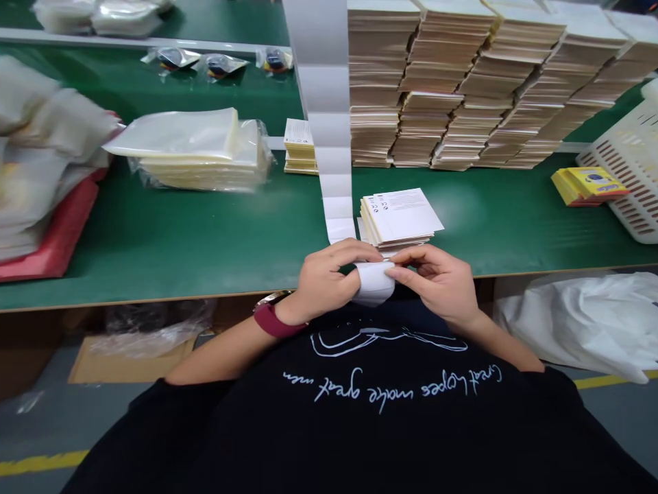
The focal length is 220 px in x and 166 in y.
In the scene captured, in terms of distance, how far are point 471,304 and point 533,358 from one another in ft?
0.598

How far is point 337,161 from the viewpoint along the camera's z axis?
0.251 metres

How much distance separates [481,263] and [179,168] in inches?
18.76

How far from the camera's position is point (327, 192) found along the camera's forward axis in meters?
0.293

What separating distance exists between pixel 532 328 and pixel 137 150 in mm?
863

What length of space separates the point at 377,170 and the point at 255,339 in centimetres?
40.3

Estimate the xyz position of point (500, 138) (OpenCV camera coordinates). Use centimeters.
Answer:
(28.3, -23.7, 31.4)

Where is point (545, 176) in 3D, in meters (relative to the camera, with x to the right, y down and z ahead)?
(0.455, -0.199, 0.387)

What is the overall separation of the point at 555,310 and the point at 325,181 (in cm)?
58.8

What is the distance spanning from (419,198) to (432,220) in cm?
4.6

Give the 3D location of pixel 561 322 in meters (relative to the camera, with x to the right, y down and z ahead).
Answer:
(0.490, 0.213, 0.385)

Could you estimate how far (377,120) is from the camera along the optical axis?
0.978 ft

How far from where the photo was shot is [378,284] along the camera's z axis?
22.4 cm

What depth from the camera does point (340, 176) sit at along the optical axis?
0.270 meters

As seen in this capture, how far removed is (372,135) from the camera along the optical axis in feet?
1.067

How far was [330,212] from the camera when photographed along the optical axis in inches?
12.02

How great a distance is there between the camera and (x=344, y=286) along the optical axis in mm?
207

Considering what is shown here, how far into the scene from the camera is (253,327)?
10.66 inches
